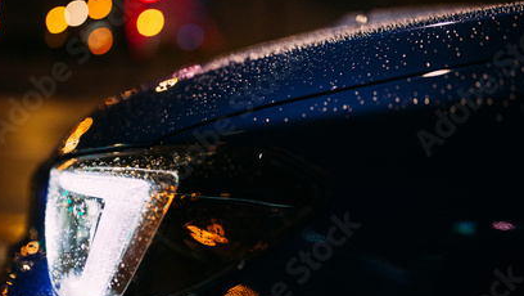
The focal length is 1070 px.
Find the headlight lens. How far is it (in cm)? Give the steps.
Pixel: (179, 242)
Edge pixels: (48, 250), (320, 183)
Span in pixels = √((320 − 48)² + (250 − 183)²) = 280 px
True span ≈ 45.1 cm
Distance from the camera = focal length × true span / span in pixels = 1070 × 45.1 / 280 = 172.3 cm
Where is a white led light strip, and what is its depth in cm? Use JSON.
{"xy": [105, 229], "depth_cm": 177.6}
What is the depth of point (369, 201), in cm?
164.6
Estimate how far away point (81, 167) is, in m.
1.888
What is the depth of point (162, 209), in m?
1.727
